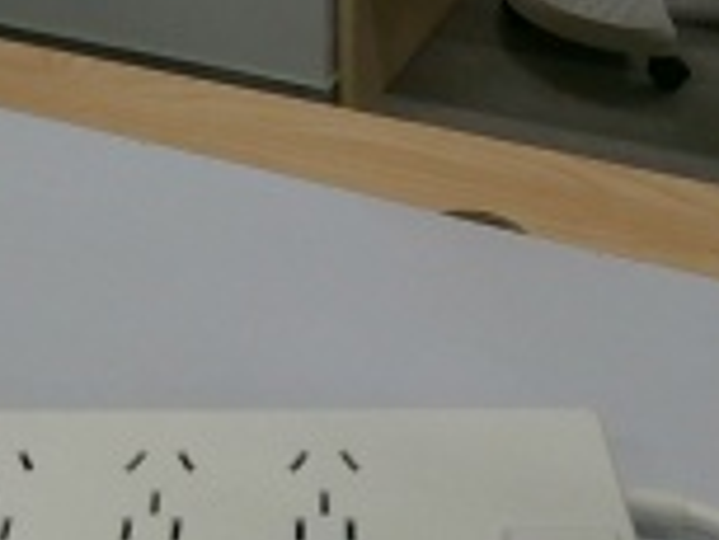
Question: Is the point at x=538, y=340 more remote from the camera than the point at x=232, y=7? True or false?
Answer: false

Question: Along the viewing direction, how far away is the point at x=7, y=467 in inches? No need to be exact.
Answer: around 11 inches

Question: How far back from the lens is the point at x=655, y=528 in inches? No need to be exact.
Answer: around 11 inches

